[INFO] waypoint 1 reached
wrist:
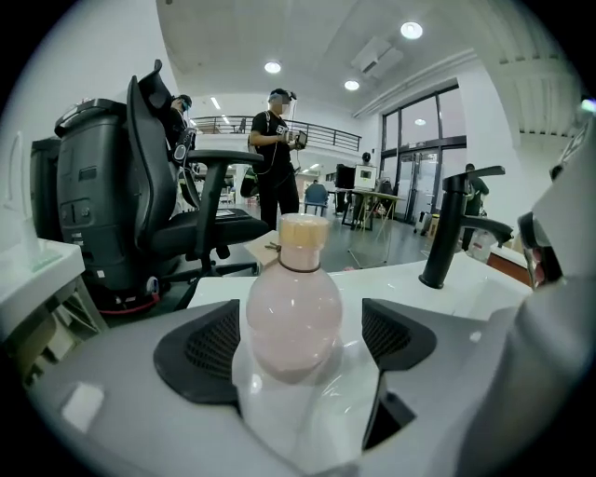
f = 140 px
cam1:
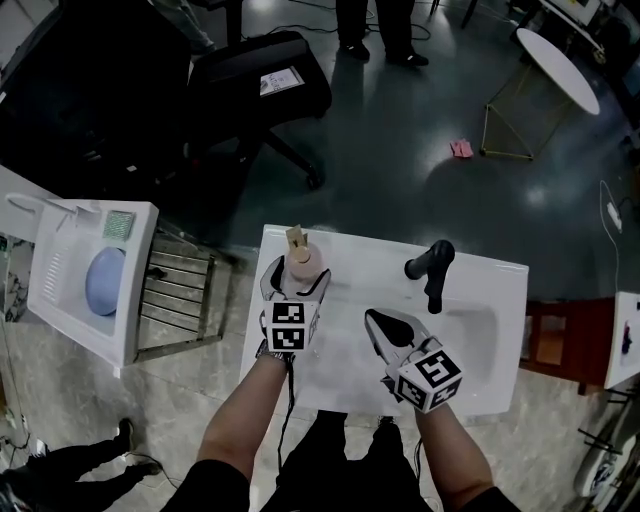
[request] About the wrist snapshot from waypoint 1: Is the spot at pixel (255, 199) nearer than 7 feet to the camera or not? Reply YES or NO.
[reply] NO
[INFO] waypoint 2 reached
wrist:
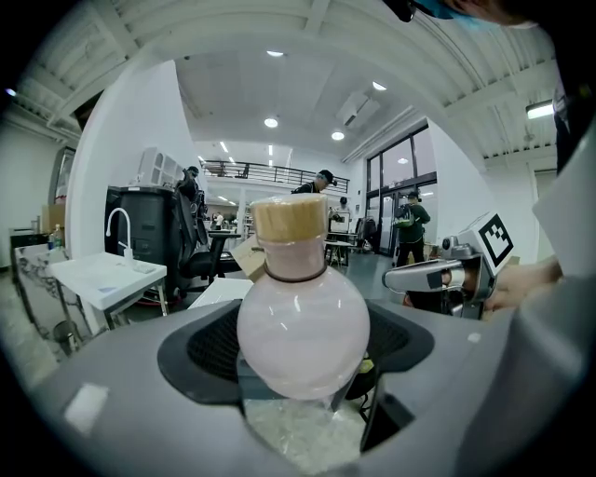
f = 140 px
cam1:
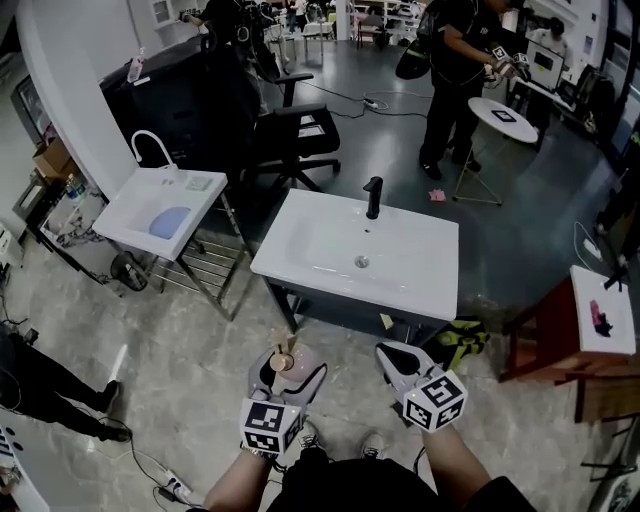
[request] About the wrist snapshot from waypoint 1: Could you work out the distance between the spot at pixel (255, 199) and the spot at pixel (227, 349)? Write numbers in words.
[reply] seventeen feet
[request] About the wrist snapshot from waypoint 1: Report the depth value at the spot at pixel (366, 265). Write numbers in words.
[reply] four feet
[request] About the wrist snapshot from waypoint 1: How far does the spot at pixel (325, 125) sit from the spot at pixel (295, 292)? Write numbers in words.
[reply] twenty-one feet
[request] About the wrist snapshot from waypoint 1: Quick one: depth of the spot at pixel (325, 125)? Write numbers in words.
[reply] sixteen feet
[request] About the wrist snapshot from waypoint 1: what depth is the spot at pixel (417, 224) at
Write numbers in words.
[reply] nine feet
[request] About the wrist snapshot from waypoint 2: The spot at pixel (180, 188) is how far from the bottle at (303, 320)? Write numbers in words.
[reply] four feet
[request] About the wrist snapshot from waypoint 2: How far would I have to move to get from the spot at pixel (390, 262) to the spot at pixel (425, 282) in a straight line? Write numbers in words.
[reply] fifteen feet
